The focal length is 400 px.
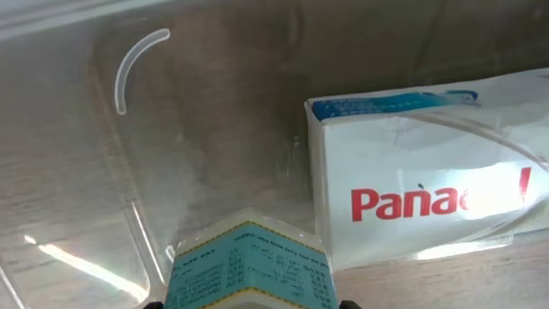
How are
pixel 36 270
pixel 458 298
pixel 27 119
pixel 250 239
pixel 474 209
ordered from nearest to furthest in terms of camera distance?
pixel 250 239
pixel 474 209
pixel 27 119
pixel 36 270
pixel 458 298

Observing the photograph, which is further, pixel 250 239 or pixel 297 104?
pixel 297 104

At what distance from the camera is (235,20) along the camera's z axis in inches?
4.95

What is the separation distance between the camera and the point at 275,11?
126mm

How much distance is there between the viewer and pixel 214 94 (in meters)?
0.134

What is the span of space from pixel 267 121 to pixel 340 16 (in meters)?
0.040

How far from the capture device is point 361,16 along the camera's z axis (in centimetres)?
12.8

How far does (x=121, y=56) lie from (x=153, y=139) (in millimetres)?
29

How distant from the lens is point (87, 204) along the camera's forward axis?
5.74 inches

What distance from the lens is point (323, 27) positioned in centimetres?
12.9

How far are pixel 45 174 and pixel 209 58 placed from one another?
7.3 centimetres

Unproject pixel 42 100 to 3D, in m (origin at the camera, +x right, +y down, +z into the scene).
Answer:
(-0.077, -0.018, 0.130)

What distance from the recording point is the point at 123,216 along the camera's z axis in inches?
5.86

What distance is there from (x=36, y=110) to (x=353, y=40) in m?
0.107

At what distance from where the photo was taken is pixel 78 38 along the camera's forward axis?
0.124 metres

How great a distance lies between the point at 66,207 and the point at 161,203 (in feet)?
0.117

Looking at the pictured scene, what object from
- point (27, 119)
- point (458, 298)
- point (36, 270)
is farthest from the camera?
point (458, 298)

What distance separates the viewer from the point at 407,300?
0.581 ft

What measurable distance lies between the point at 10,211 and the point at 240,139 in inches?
3.59

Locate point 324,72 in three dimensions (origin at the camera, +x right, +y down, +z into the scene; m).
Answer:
(0.016, -0.027, 0.134)

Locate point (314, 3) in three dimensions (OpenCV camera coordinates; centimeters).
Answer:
(1.2, -4.6, 12.6)

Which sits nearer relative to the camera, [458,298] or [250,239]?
[250,239]
